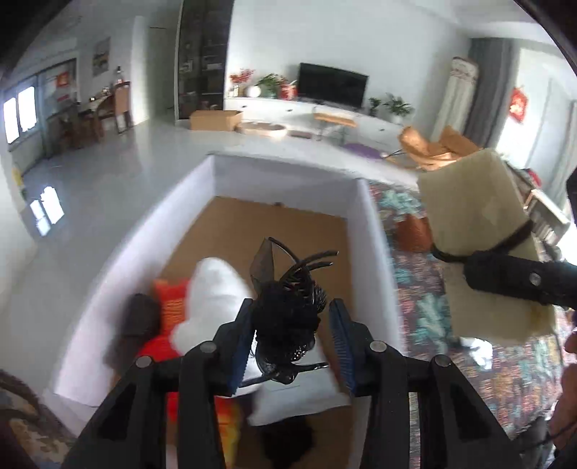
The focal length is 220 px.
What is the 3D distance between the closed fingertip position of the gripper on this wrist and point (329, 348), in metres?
0.165

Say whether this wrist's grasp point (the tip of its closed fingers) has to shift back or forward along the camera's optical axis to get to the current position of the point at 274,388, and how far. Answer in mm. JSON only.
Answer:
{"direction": "forward", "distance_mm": 47}

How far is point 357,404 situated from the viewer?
0.201 m

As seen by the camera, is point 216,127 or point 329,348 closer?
point 329,348

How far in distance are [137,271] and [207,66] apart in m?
3.236

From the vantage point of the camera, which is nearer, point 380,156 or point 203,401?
point 203,401

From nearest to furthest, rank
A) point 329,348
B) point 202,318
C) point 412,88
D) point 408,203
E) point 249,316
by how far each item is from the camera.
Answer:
1. point 249,316
2. point 202,318
3. point 329,348
4. point 408,203
5. point 412,88

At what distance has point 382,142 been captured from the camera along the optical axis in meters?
2.504

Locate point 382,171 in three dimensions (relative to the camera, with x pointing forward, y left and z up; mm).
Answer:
(2045, -921, 780)

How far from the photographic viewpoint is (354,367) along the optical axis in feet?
0.232

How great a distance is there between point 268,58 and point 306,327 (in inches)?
126.63

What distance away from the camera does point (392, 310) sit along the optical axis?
20.4 cm

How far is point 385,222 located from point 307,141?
7.263 feet

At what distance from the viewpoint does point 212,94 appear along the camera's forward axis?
2.383 m

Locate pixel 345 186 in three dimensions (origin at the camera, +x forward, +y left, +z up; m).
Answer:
(0.405, -0.102, 0.118)

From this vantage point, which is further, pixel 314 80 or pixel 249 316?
pixel 314 80

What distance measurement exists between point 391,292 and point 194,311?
0.667 feet

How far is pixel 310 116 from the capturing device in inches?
95.93

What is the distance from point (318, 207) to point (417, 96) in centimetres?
299.0

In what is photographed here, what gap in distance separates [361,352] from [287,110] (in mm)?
2957

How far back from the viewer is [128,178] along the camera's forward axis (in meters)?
1.601

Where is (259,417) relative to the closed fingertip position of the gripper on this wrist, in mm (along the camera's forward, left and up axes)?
(28, 29, -121)

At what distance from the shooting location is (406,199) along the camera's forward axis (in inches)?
23.33

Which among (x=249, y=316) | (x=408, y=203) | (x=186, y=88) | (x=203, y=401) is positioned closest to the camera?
(x=203, y=401)

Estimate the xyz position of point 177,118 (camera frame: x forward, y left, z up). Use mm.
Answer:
(2607, 1711, 1946)

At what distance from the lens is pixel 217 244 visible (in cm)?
36.8

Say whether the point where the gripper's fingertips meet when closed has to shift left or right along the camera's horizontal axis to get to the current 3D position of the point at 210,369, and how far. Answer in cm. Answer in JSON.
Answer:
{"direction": "left", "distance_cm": 2.9}
